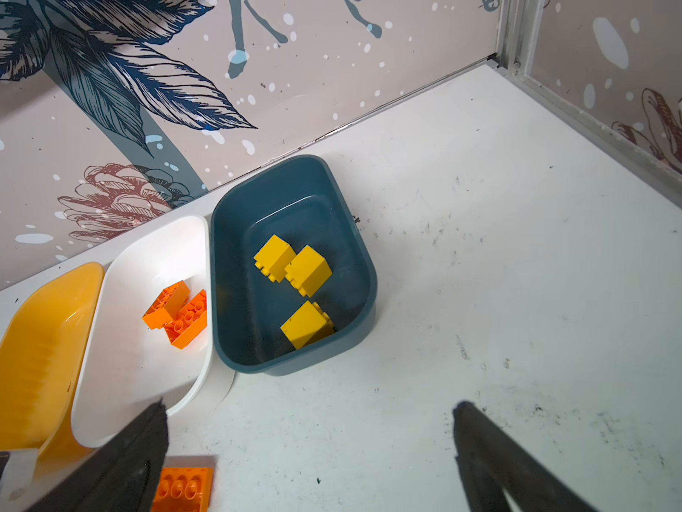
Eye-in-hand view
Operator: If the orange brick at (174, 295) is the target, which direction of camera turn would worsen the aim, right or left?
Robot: Right
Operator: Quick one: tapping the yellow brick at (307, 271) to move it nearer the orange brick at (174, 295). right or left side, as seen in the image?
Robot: Right
